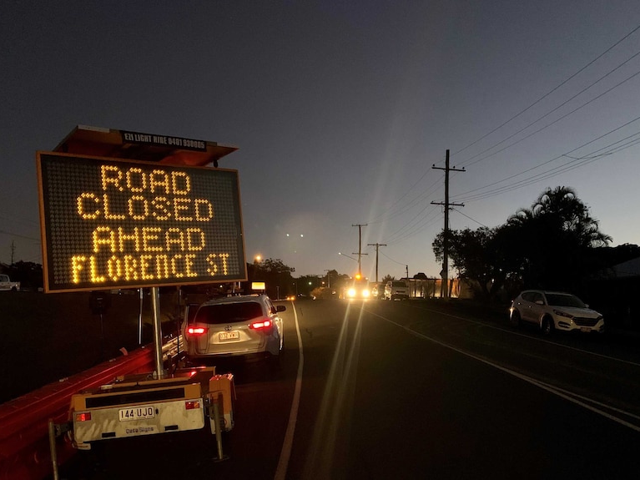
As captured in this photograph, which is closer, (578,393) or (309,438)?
(309,438)

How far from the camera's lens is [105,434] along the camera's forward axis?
5.43m

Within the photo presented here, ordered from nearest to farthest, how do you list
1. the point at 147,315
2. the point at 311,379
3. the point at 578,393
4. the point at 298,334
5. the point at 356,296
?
the point at 578,393 → the point at 311,379 → the point at 298,334 → the point at 147,315 → the point at 356,296

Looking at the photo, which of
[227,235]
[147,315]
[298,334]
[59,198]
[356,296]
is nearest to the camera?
[59,198]

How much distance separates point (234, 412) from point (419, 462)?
216 centimetres

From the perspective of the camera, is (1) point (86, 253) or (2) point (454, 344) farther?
(2) point (454, 344)

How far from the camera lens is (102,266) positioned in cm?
582

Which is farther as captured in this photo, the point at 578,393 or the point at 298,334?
the point at 298,334

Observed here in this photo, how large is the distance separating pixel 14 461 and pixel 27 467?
328 millimetres

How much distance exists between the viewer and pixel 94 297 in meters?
12.6

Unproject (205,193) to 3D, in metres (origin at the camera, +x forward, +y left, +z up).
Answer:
(6.61, 1.34, 0.55)

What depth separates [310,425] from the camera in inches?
302

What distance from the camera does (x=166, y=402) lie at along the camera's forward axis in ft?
18.2

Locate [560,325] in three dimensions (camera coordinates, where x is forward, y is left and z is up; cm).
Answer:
(2067, -885, -314)

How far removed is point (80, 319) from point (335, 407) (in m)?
23.4

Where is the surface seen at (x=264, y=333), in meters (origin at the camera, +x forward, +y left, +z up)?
(12.05, 1.20, -2.00)

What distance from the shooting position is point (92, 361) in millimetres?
17792

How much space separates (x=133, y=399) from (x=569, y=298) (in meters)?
20.9

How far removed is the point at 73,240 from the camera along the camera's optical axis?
5.67 metres

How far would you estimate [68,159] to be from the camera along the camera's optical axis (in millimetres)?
5713

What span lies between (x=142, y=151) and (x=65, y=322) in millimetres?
22596

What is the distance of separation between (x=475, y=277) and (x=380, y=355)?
37.9 meters

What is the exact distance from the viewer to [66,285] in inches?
219
